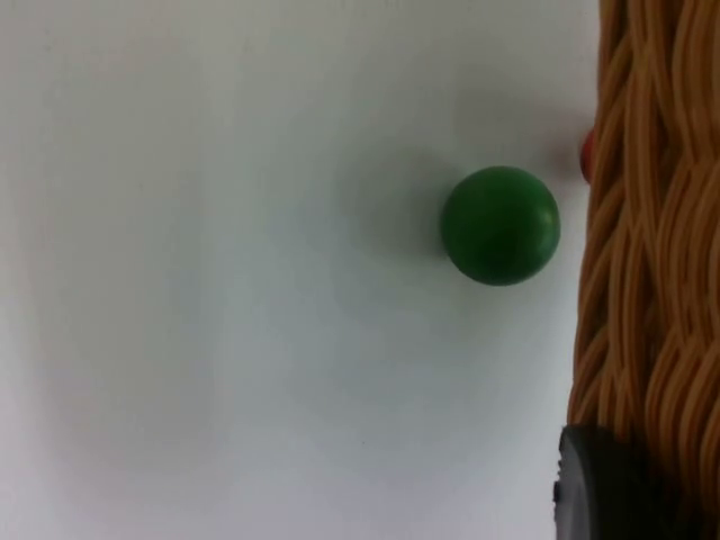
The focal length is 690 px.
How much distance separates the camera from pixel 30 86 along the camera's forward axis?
0.643ft

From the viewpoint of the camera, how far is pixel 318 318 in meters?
0.259

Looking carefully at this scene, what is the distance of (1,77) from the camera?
0.192 metres

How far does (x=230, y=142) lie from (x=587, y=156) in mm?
163

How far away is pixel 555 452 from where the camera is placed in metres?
0.340

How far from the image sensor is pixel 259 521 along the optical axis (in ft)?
0.861

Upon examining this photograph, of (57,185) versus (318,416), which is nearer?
(57,185)

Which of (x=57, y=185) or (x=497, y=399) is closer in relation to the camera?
(x=57, y=185)

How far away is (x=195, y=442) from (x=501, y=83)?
0.182 m

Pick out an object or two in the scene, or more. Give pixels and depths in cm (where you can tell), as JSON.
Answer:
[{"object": "green ball", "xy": [501, 225], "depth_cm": 25.4}, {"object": "basket wall", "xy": [647, 282]}]

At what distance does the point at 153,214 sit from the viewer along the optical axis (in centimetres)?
22.0

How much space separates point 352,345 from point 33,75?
141 millimetres

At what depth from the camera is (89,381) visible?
0.722ft

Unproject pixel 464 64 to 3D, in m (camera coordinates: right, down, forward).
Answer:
(0.039, -0.085, 0.270)

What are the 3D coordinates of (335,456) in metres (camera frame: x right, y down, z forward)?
(-0.011, 0.069, 0.274)

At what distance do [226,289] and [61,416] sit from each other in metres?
0.065

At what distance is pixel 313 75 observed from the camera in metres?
0.240
